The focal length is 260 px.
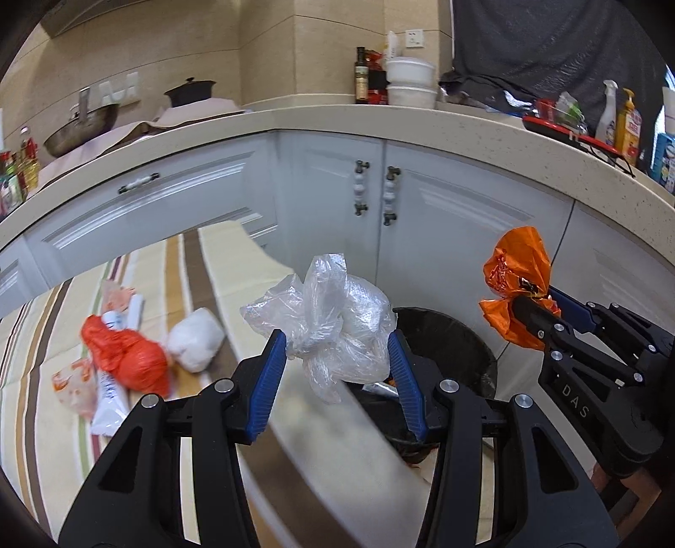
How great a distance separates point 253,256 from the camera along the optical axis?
32.3 centimetres

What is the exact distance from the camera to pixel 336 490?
0.378ft

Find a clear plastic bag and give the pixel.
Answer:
(333, 320)

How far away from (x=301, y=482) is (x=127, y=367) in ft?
0.48

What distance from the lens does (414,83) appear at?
66.7cm

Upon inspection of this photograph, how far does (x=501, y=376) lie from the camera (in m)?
0.42

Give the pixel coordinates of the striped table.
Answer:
(50,421)

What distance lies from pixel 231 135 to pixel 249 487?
712 mm

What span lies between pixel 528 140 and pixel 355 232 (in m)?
0.43

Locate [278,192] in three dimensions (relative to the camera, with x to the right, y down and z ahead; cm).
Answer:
(-18.8, -25.4, 77.9)

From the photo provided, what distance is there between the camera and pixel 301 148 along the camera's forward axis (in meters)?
0.63

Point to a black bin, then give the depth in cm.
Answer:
(455,337), 43.9 cm

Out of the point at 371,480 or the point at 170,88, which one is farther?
the point at 170,88

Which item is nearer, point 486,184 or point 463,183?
point 486,184

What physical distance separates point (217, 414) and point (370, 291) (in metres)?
0.09

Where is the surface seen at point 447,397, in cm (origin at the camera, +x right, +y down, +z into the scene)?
(3.3, 3.8, 6.9)

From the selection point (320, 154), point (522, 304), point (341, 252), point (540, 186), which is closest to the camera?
point (522, 304)

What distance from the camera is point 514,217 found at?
12.18 inches

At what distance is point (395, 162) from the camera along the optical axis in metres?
0.44

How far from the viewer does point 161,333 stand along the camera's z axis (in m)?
0.21
